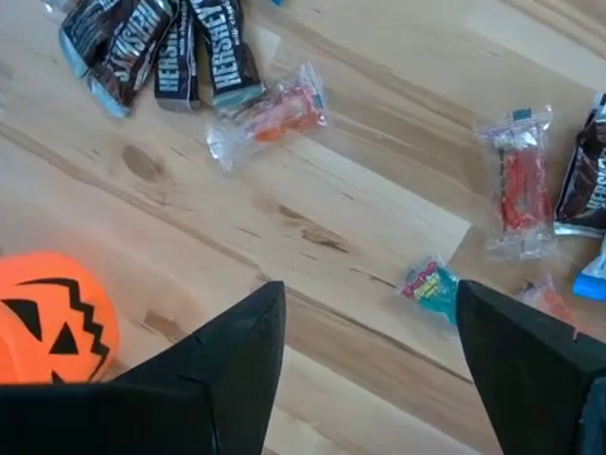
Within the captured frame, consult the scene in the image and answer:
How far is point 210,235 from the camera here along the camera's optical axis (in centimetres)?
27.9

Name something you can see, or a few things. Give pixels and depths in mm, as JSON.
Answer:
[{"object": "small green candy", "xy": [433, 290], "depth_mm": 231}]

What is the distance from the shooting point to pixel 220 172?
26.5cm

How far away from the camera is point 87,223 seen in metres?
0.31

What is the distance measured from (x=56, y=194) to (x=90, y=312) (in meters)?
0.09

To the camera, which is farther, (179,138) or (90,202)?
(90,202)

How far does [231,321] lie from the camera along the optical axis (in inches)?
3.18

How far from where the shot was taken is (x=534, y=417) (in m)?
0.07

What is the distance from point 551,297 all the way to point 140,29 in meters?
0.27

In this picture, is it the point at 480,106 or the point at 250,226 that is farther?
the point at 250,226

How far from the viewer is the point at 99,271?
1.030ft

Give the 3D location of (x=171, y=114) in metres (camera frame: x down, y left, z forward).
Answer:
(-0.071, 0.082, 0.265)

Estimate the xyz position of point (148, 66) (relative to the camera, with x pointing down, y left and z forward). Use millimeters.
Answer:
(-96, 91, 250)

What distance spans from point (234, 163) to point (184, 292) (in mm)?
102

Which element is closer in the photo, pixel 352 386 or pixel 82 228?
pixel 352 386

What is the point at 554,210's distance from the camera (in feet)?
0.69

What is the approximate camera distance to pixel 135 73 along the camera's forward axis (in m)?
0.25

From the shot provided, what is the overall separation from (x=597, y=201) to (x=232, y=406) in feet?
0.68
